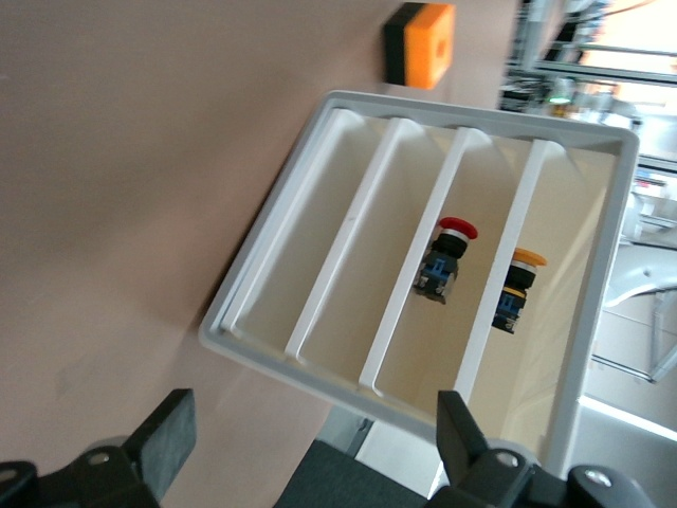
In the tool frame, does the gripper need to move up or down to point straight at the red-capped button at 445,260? up
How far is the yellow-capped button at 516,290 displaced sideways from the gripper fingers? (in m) 0.169 m to the right
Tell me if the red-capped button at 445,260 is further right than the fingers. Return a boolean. true
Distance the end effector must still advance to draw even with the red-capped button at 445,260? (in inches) 8.5 in
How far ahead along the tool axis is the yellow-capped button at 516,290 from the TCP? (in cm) 20.9 cm
